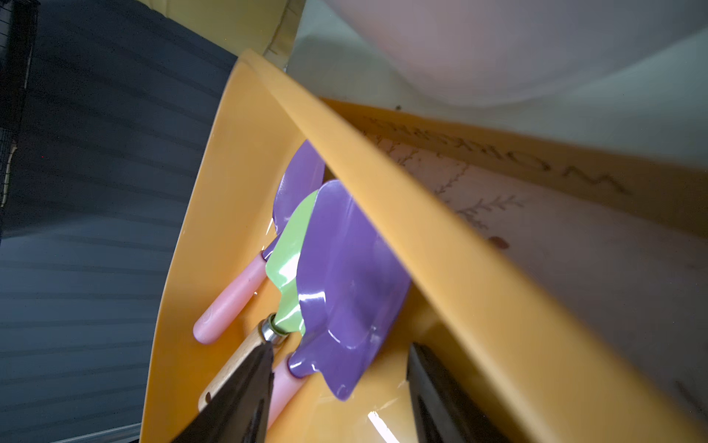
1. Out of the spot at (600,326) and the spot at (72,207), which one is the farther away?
the spot at (72,207)
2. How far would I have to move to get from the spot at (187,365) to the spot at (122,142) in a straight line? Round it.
41 cm
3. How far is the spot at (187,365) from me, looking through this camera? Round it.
21 cm
